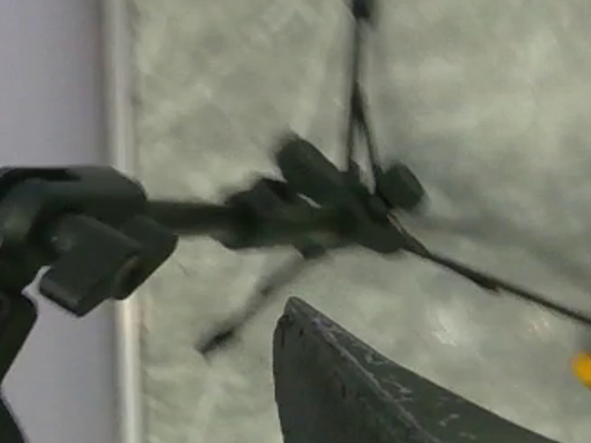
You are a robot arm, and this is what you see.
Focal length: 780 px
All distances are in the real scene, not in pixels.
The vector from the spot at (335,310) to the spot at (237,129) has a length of 10.4 centimeters.
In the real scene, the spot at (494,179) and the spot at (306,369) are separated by 25.0 centimeters, point to point.
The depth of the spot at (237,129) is 40.6 centimeters.
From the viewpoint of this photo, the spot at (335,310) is 38.5 centimeters away.
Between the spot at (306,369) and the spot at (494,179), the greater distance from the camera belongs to the spot at (494,179).
